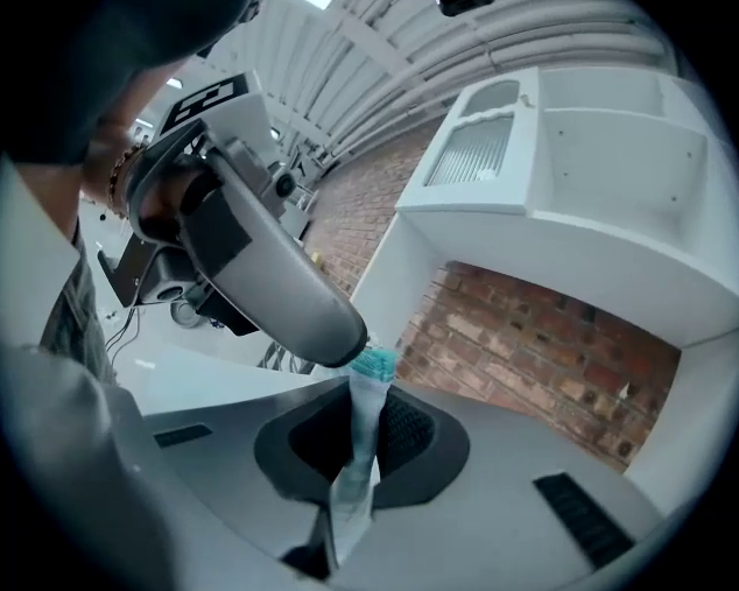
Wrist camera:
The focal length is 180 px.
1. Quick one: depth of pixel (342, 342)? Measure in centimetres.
6.9 centimetres or so.
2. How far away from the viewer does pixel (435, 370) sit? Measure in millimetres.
That's 518 millimetres.
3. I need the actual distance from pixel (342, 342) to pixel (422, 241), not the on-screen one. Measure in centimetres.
~47.9 centimetres
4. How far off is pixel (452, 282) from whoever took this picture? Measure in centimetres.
57.4 centimetres or so.
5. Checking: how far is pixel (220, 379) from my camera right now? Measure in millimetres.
Close to 279 millimetres.
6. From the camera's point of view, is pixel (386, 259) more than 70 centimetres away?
no
